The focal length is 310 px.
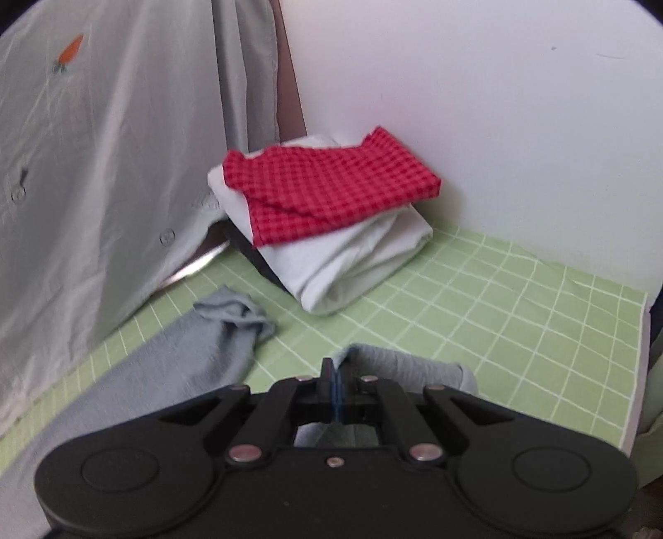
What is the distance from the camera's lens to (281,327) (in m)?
0.39

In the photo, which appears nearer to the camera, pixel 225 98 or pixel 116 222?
pixel 116 222

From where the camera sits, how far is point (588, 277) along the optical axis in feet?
1.07

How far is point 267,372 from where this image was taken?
335 mm

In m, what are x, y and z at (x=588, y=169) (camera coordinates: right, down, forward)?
(0.298, -0.144, 0.258)

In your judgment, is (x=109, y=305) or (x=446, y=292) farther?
(x=109, y=305)

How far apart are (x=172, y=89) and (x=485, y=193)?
20.23 inches

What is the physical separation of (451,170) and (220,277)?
41.2 centimetres

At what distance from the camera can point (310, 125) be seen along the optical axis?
1.875ft

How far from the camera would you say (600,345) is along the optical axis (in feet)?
0.84

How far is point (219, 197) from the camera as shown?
0.46 meters

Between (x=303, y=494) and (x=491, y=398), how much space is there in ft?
0.88

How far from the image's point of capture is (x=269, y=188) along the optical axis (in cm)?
39.2

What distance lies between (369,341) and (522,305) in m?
0.19

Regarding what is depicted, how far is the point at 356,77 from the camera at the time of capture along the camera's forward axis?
42.3 centimetres

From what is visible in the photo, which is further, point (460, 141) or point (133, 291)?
point (133, 291)

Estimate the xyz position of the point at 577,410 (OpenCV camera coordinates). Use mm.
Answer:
(229, 115, 214)

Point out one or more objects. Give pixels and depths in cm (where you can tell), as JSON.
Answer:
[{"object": "grey sweatpants", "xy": [406, 367]}, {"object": "red checked garment", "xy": [327, 191], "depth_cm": 39.7}, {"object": "white wall", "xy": [477, 104], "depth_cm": 32.2}, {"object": "mat", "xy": [518, 299], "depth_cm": 33.9}]
